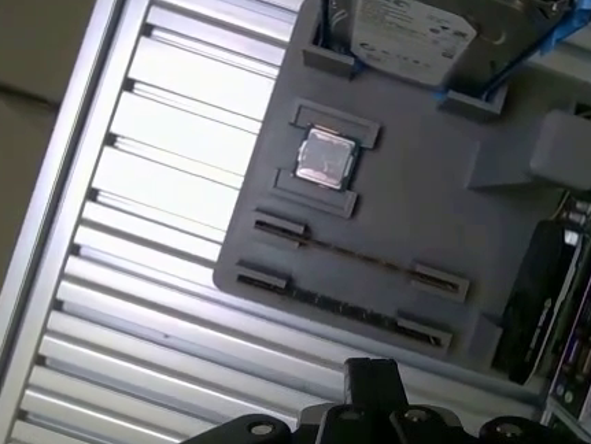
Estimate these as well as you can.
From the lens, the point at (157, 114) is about 0.372 metres away.
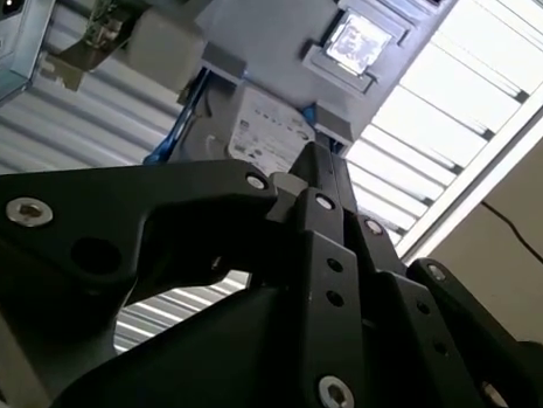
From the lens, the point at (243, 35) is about 0.331 metres away.
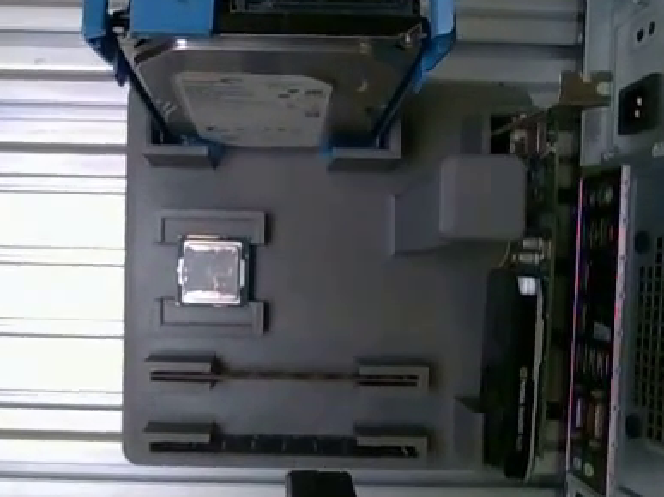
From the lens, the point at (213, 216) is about 0.350 metres away.
